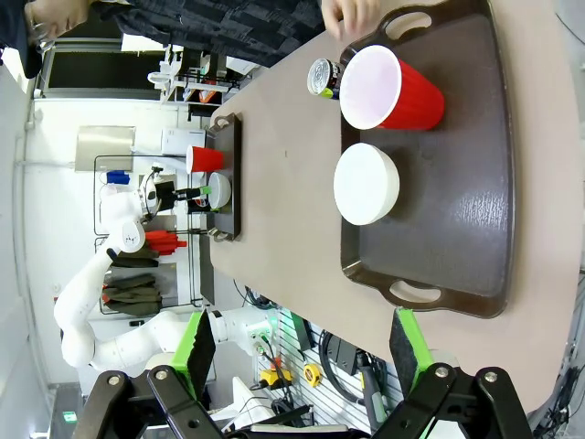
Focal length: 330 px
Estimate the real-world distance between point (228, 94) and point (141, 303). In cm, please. Point (141, 303) lies at a distance from point (228, 94) of about 281.6cm.
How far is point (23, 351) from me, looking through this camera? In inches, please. Measured from the camera, point (23, 351) is 110.1in away.
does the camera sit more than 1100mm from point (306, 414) Nope
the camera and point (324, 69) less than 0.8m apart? Yep
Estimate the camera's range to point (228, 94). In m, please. Point (228, 94) is at a depth of 3.412m.
